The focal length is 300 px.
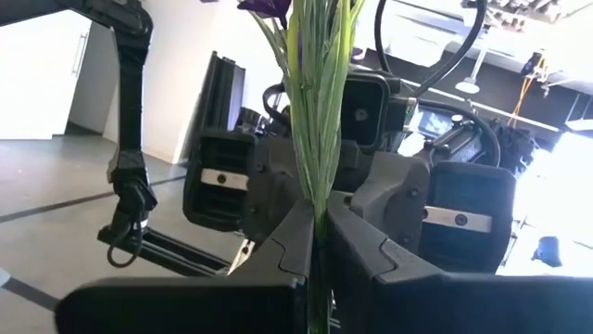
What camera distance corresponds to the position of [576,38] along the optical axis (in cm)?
322.6

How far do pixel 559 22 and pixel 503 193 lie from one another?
4.203 metres

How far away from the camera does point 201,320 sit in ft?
0.112

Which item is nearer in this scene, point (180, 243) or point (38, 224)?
point (180, 243)

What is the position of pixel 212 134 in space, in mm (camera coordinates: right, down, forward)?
(-51, -18, 189)

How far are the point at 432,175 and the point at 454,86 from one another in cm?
456.2

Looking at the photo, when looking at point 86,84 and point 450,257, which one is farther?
point 86,84

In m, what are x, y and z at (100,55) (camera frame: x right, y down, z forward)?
(-2.460, -1.377, 3.774)

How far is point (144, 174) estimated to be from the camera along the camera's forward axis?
0.543 meters

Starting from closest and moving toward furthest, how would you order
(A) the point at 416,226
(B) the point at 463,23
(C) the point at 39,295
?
(A) the point at 416,226, (C) the point at 39,295, (B) the point at 463,23

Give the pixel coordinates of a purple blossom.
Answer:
(268,6)

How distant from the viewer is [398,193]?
0.476 feet

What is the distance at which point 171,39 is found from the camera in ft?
12.338

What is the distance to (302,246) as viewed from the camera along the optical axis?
7.0cm

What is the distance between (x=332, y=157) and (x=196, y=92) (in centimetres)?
396.6

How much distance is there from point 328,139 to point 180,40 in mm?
4205

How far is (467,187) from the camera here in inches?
6.46

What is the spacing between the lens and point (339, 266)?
85mm
